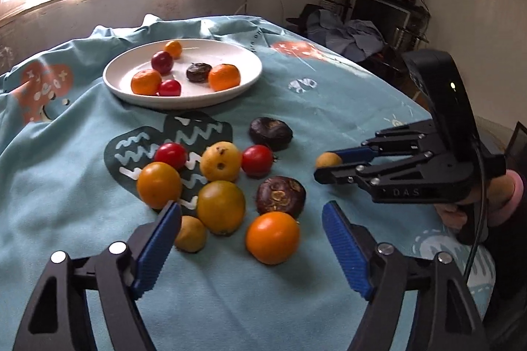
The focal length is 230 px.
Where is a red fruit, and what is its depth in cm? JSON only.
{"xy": [258, 157], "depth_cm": 20.9}
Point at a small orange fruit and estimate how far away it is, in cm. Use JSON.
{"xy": [272, 239], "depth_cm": 13.9}
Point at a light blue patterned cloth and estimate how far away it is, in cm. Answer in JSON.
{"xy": [287, 327], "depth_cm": 11.5}
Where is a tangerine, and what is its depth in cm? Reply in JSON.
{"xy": [145, 81], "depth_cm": 26.1}
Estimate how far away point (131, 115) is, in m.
0.24
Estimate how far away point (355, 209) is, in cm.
19.9
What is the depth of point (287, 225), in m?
0.15
